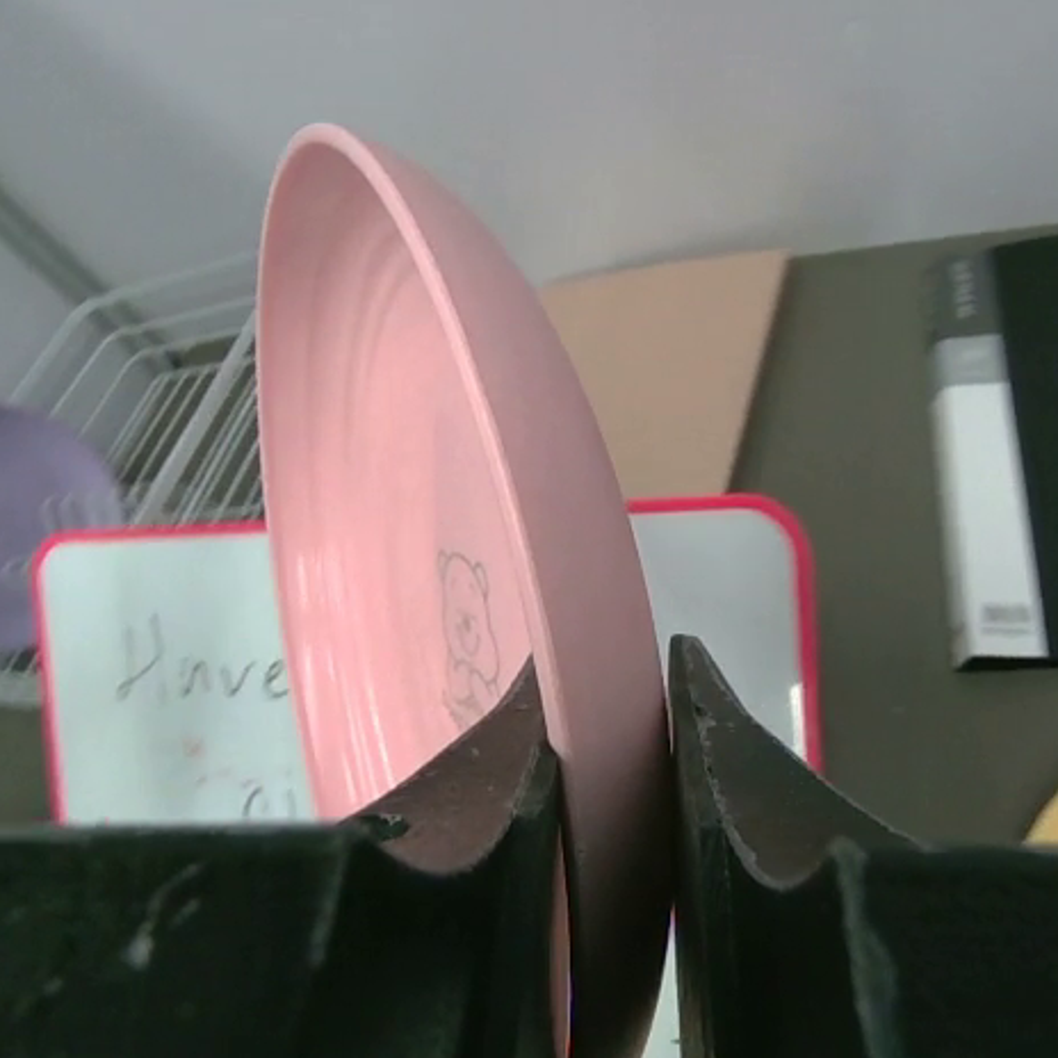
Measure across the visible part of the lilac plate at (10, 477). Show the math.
Real size: about 19.2 cm
Edges: (22, 411), (22, 646)
Size in the image = 646 - 411 = 235 px
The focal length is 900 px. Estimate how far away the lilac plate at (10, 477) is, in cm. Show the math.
Depth = focal length * real size / size in the image = 900 * 19.2 / 235 = 73.5 cm
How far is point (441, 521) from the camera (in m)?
0.214
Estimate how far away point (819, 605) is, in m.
0.536
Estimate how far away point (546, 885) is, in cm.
7.3
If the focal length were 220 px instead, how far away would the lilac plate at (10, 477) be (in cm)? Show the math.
Depth = focal length * real size / size in the image = 220 * 19.2 / 235 = 18.0 cm
